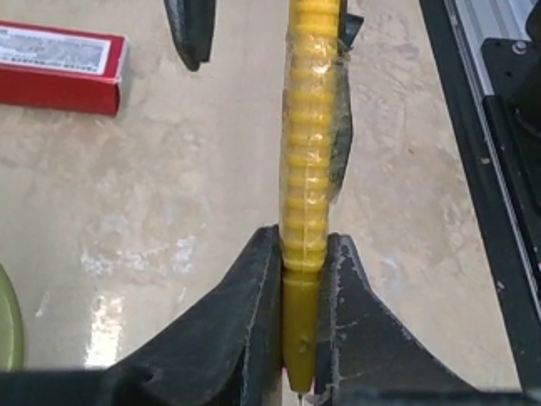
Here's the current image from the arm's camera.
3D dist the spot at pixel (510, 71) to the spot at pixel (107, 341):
425 millimeters
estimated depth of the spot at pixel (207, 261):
460 millimeters
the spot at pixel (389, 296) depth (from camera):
465 millimeters
